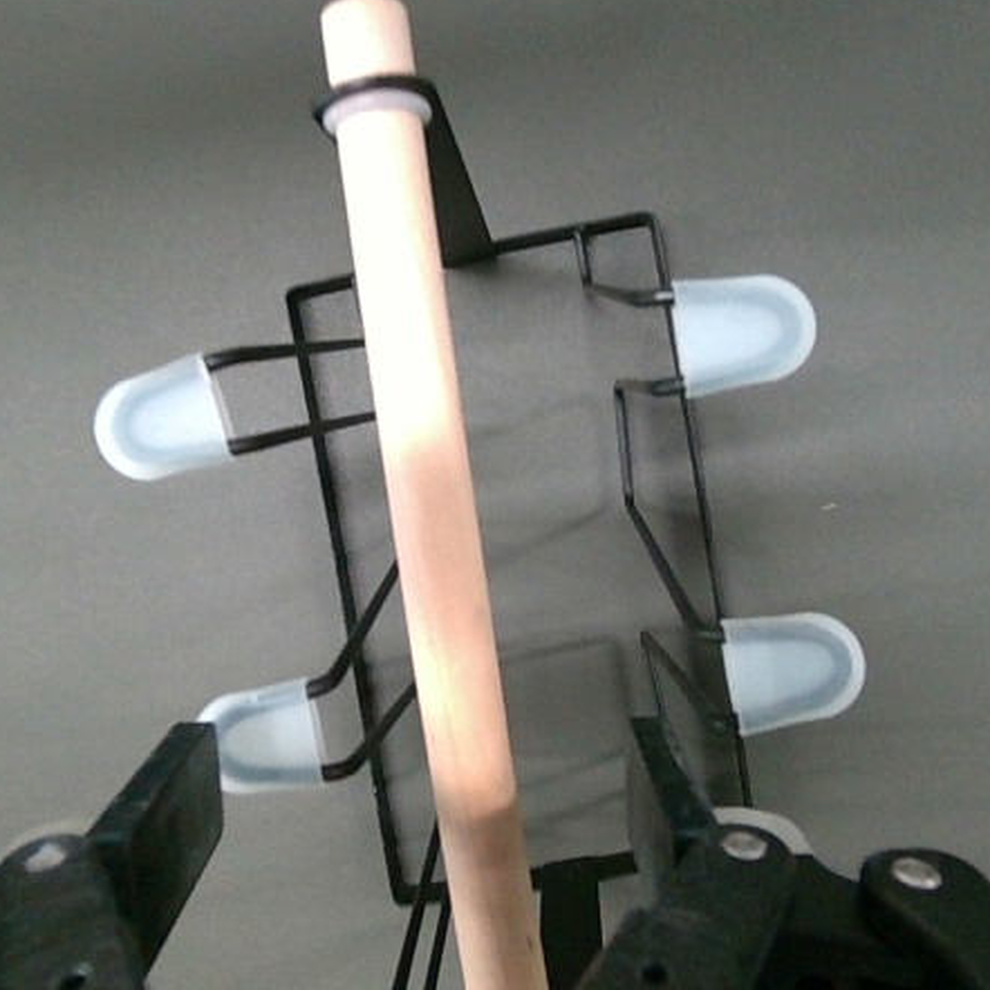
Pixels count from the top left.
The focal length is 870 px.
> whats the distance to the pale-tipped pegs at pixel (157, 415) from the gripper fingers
3.4 inches
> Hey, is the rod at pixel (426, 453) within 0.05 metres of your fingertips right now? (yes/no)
no
